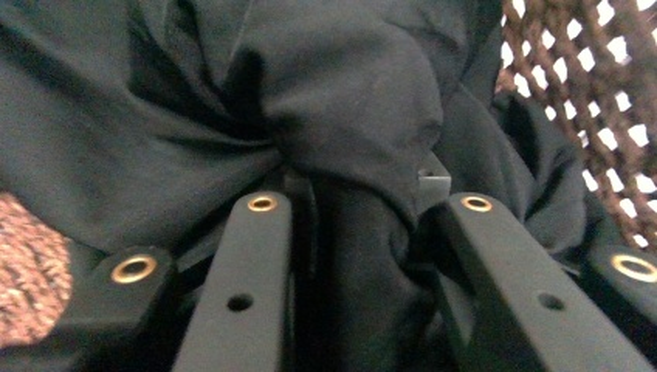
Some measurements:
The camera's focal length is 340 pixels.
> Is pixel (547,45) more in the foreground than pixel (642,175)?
No.
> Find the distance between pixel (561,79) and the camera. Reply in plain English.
In camera coordinates, pixel (561,79) has a depth of 16.9 centimetres.
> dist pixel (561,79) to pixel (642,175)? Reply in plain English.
The distance from pixel (561,79) to pixel (642,175) is 5.8 centimetres.
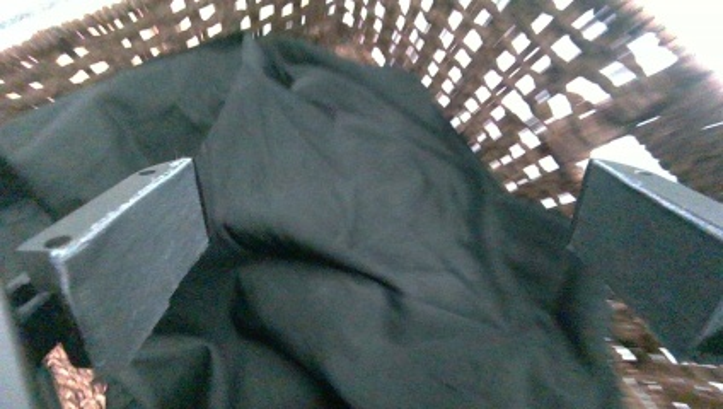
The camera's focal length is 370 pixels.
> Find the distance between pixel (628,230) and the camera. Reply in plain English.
In camera coordinates, pixel (628,230) has a depth of 7.2 centimetres.
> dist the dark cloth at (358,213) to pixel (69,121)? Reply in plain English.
The distance from the dark cloth at (358,213) to pixel (69,121) is 11.2 centimetres.
